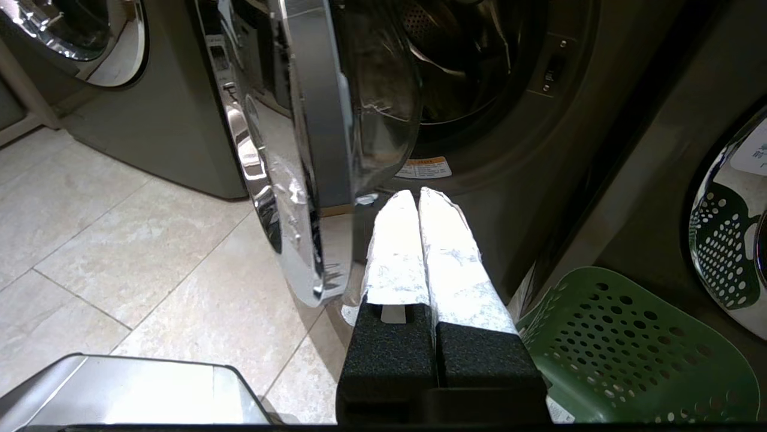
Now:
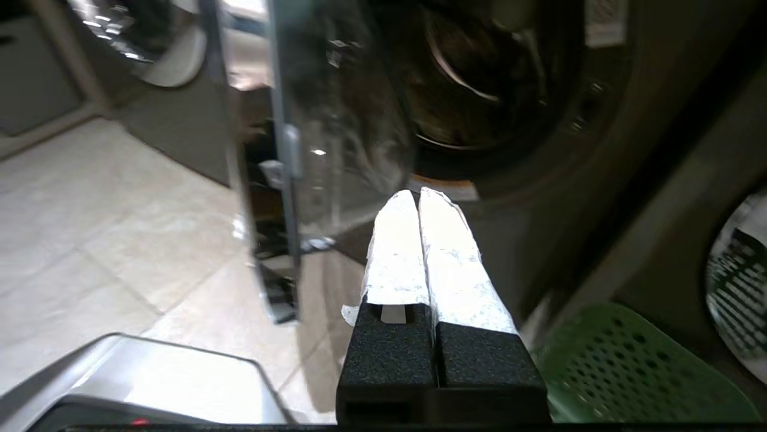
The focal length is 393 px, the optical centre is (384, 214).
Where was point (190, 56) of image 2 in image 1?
[134, 51]
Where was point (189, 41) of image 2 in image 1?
[131, 35]
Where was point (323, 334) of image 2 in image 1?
[304, 331]
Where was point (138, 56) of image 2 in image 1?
[75, 55]
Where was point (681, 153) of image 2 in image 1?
[654, 104]
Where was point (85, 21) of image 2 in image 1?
[15, 20]
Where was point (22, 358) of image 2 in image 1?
out of view
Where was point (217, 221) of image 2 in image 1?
[183, 225]
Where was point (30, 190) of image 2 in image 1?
out of view
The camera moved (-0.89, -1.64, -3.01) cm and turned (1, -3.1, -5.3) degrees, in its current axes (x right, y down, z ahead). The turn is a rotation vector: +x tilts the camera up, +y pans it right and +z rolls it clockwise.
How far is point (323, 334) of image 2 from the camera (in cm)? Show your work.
Same point in image 1: (304, 331)
Lens distortion: small
Without the rotation = (304, 331) rotated by (-1, 3.1, 5.3) degrees = (315, 330)
Disparity in x = 315 - 323 = -8 px, too small to triangulate
Depth by eye ≈ 88.7 cm
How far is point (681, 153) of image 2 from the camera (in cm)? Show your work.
Same point in image 1: (654, 104)
Lens distortion: small
Without the rotation = (654, 104) rotated by (-1, 3.1, 5.3) degrees = (694, 134)
Disparity in y = 134 - 153 = -19 px
Pixels from centre = 134 - 214 = -80 px
Depth = (focal length × move down - pixels from centre × move ahead) / disparity = (393 × (-1.64) - (-80) × (-3.01)) / (-19) = (-644.52 - 240.8) / (-19) = -885.32 / (-19) = 46.6 cm
